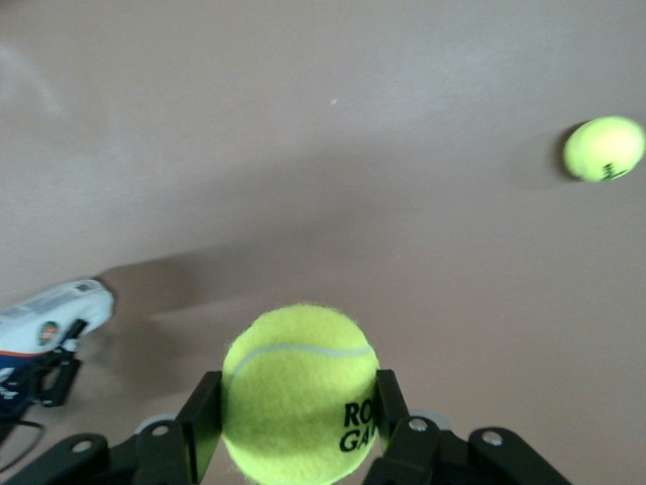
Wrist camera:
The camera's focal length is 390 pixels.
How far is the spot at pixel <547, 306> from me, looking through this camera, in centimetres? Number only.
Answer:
50.7
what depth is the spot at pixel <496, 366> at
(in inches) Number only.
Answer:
21.2
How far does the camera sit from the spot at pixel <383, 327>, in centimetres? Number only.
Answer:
54.3
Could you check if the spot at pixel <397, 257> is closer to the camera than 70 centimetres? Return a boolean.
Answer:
true
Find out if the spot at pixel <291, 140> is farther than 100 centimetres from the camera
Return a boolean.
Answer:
false
